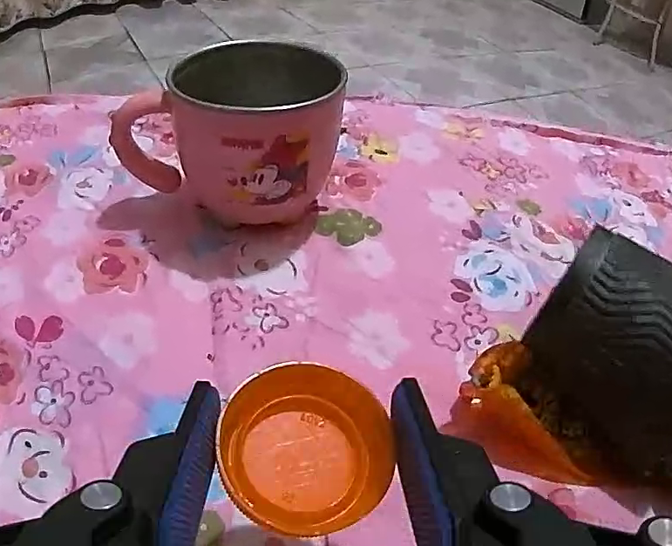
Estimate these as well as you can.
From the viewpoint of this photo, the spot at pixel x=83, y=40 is 159.5 cm away.
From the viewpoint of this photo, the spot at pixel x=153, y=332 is 20.6 cm away.
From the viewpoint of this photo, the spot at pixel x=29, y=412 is 17.3 cm away.
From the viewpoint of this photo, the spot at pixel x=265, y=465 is 11.3 cm away.
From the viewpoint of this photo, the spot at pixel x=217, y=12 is 182.2 cm away.
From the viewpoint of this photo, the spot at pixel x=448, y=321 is 22.4 cm away.
